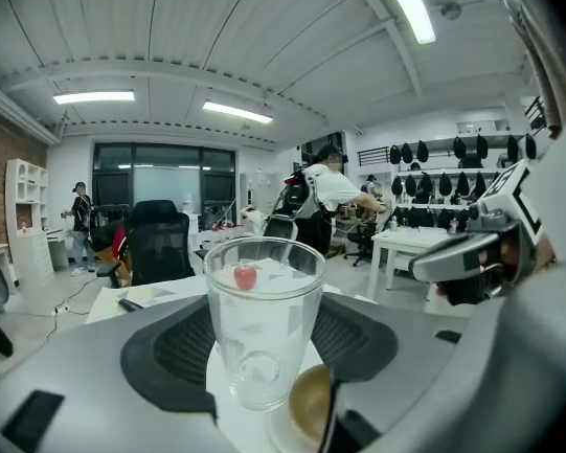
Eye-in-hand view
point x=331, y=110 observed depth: 9.1 ft
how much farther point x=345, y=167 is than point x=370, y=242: 17.1 ft
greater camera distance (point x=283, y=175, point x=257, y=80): point x=283, y=175
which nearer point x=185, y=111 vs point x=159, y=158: point x=185, y=111
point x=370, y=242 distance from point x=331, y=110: 8.8 ft
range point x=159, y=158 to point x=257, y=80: 9.4 ft
